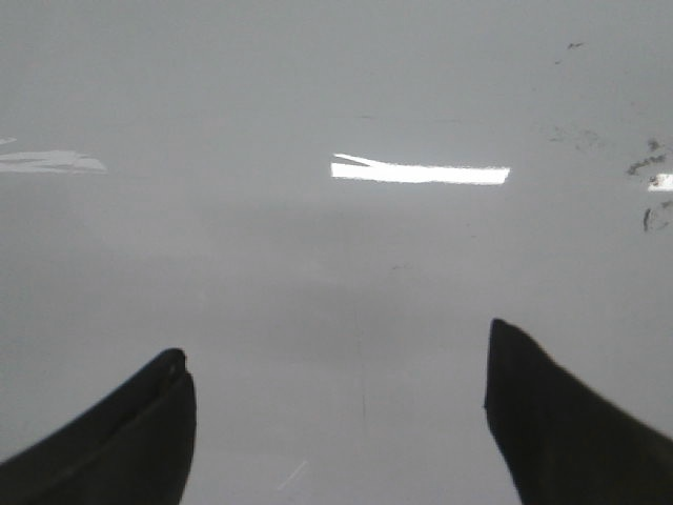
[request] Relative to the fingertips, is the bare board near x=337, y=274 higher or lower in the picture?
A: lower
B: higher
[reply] B
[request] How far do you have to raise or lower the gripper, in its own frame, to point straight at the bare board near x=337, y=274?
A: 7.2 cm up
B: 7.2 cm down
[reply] B
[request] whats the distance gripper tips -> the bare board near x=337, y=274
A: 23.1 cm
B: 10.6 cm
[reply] A
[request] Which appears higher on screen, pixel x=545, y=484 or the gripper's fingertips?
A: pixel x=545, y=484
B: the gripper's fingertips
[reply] B
